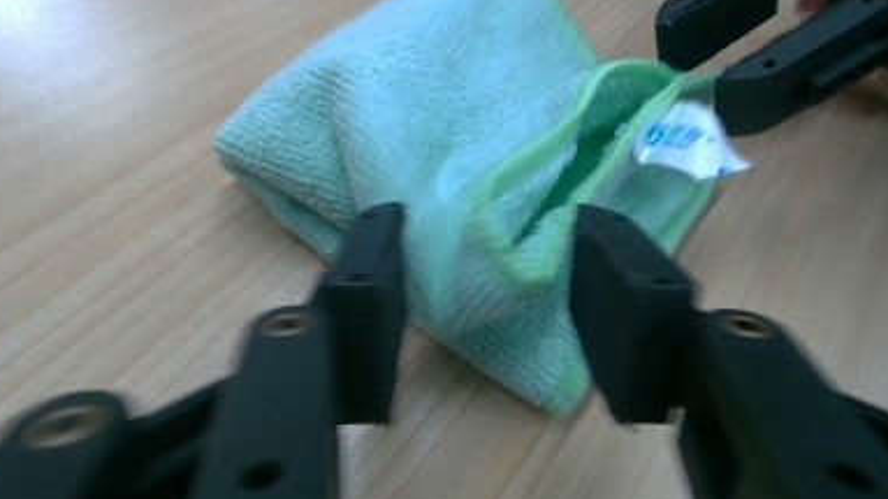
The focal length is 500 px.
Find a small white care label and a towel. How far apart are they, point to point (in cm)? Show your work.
Small white care label: at (682, 142), depth ≈ 12.2 cm
Towel: at (455, 110), depth ≈ 14.4 cm
Offset in the image plane ≈ 5.7 cm
Depth offset = 14.4 − 12.2 = 2.2 cm
Straight-line distance = √(offset in the image plane² + depth offset²) = √(5.7² + 2.2²) = 6.1 cm
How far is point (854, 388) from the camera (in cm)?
14.1
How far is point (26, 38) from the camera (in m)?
0.177
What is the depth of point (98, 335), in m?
0.124
